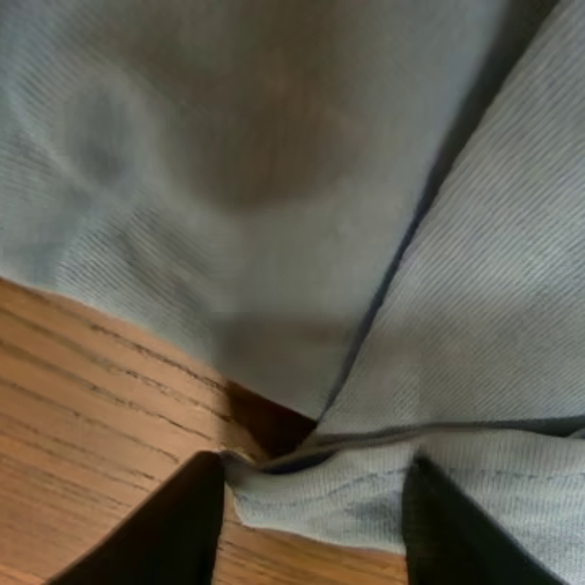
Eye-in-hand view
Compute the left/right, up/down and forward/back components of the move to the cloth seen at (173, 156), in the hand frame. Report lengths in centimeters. 1.7 centimeters to the left, then 5.8 centimeters up, then 0.3 centimeters back.
